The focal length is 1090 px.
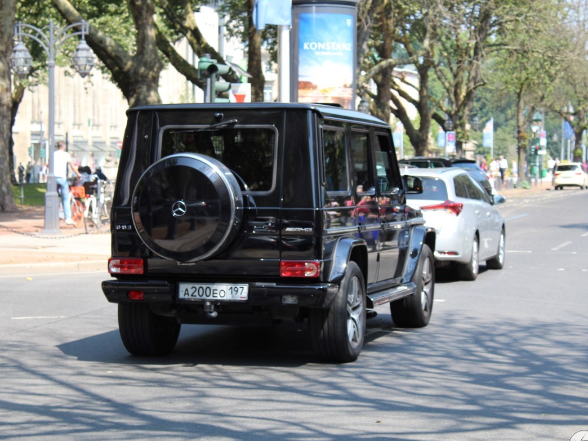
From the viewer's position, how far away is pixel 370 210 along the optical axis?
31.1 feet

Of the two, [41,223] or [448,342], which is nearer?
[448,342]

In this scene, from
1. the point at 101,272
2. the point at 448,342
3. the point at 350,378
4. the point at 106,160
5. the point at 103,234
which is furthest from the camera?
the point at 106,160

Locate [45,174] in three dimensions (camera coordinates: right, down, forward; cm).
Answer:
(-1691, -310, 7421)

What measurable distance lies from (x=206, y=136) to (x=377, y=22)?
30322 millimetres

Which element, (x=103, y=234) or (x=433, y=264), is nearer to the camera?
(x=433, y=264)

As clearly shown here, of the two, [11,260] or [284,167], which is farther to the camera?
[11,260]

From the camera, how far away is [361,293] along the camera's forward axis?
9.04 metres

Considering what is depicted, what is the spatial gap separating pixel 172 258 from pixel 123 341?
1.09 m

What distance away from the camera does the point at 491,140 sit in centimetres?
6375

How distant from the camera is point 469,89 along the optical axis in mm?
46991

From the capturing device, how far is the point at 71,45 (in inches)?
2000

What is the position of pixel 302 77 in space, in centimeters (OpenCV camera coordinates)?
(19, -317, 2417)

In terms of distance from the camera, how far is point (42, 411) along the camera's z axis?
6.86m

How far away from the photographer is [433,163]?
27.6m

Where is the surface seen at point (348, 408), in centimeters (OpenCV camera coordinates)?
(35, 120, 699)

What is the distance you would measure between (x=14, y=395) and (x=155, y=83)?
18396mm

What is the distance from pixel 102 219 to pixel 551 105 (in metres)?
52.1

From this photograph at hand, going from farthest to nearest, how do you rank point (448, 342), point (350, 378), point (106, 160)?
point (106, 160), point (448, 342), point (350, 378)

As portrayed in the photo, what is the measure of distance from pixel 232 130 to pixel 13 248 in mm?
12066

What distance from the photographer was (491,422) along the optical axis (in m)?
6.58

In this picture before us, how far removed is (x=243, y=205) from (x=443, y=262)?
7358mm

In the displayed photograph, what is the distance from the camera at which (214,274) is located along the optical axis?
839 centimetres
